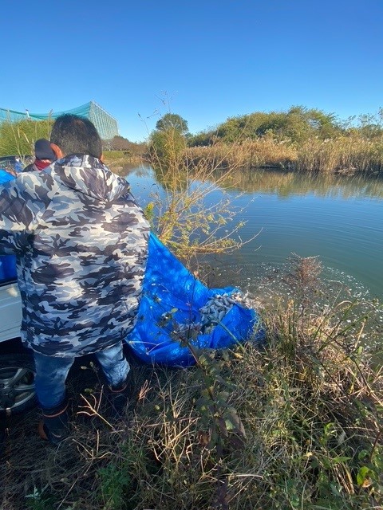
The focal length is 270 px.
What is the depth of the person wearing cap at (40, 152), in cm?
176.6
